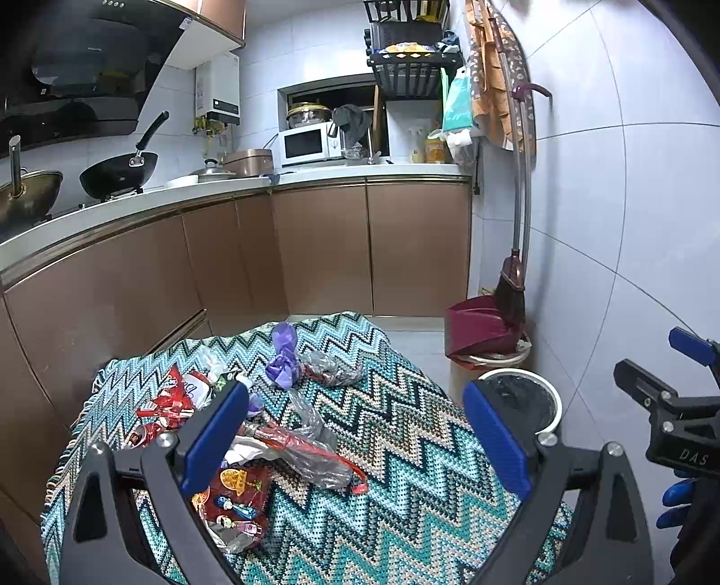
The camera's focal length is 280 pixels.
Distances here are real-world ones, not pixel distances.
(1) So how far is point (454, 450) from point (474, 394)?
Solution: 21.5 centimeters
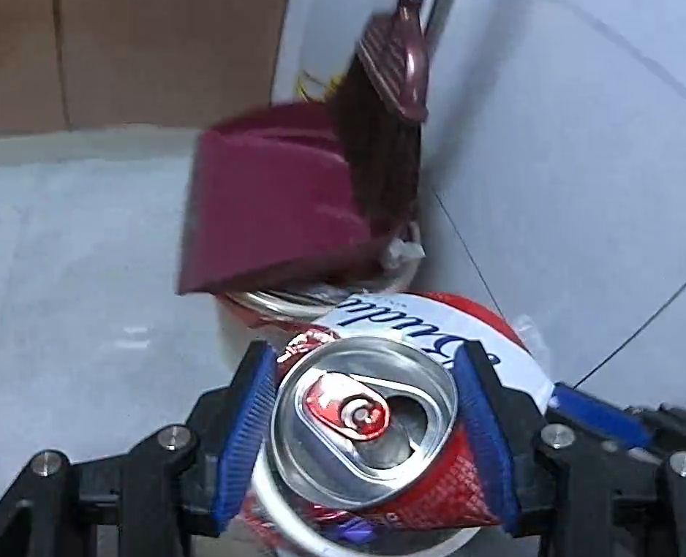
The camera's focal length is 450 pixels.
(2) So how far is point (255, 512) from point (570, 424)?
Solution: 29.5 centimeters
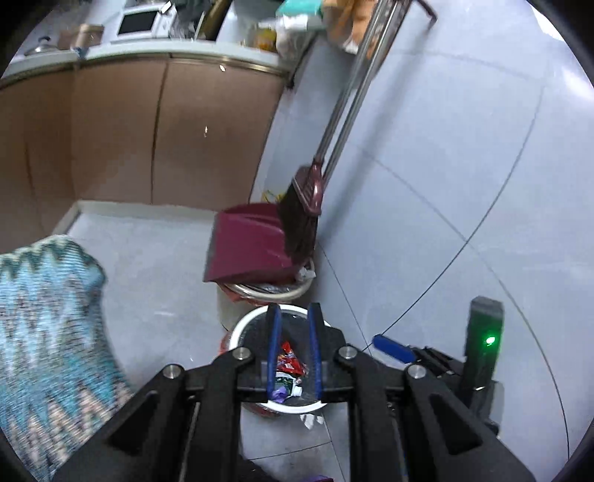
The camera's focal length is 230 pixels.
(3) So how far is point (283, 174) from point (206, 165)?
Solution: 34.9 centimeters
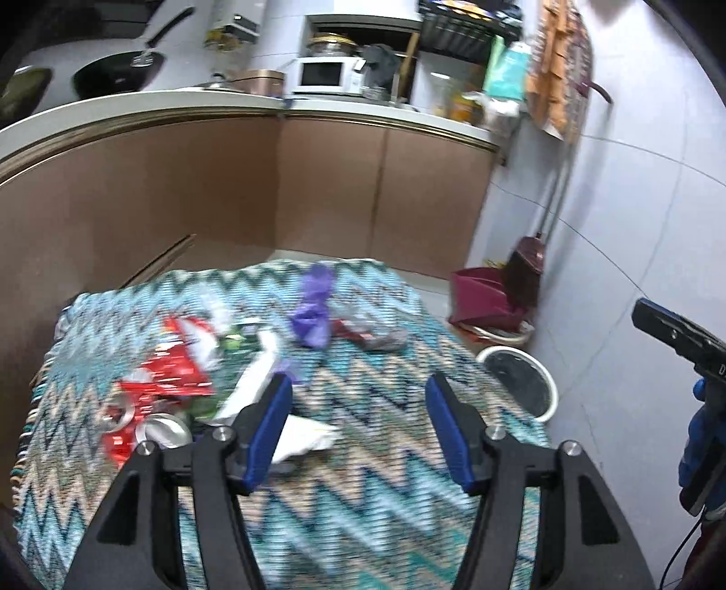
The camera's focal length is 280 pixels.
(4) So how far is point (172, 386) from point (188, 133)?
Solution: 63.8 centimeters
